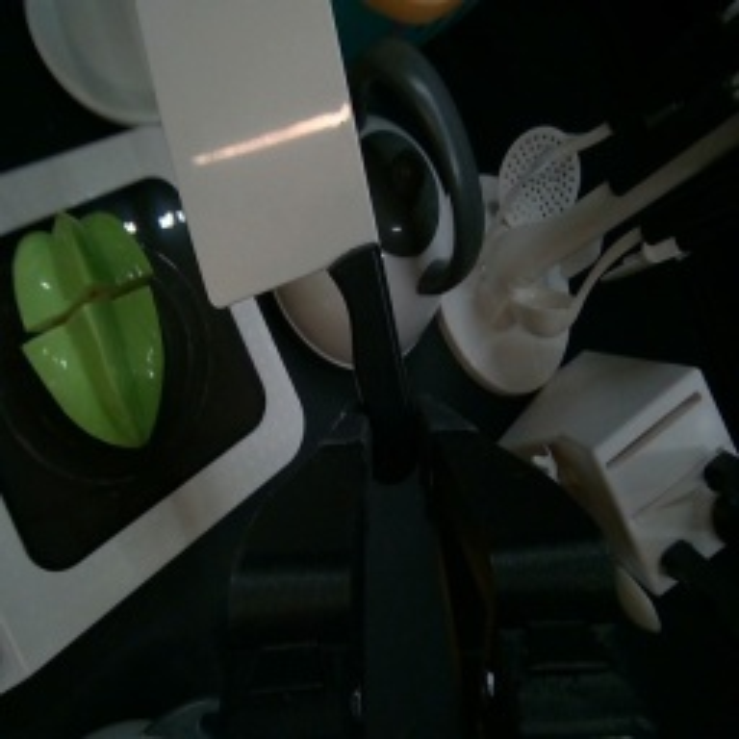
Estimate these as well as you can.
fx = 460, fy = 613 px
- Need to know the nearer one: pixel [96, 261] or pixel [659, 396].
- Pixel [96, 261].
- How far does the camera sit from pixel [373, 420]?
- 124 mm.
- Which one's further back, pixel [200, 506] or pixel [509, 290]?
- Pixel [509, 290].
